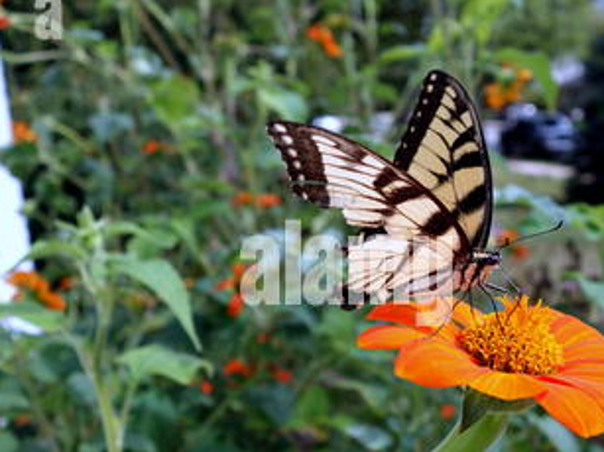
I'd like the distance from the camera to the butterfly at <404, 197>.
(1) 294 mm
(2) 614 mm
(1)
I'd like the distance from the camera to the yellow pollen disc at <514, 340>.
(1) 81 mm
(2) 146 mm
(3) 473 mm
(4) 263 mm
(4)
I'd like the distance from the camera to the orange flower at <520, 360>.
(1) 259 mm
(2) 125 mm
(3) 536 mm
(1)
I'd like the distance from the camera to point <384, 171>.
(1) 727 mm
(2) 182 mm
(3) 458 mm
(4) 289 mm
(4)
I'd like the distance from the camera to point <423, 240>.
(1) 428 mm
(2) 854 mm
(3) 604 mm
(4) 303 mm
(4)
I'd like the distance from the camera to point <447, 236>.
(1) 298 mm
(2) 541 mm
(1)
